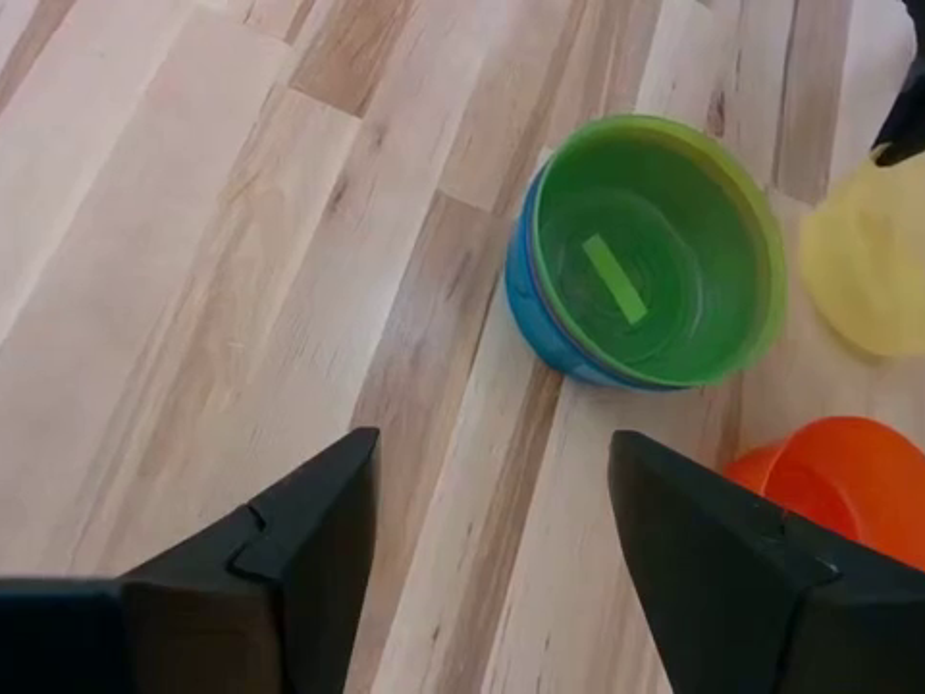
[request] If the orange bowl @ (850, 475) were dragged vertically to the bottom of the photo, would the bottom-left quarter contain it?
[reply] no
[request] To spot the lime green bowl @ (658, 241) near the beginning of an edge-to-edge sweep of the photo, should the sweep begin at the left or right edge?
[reply] right
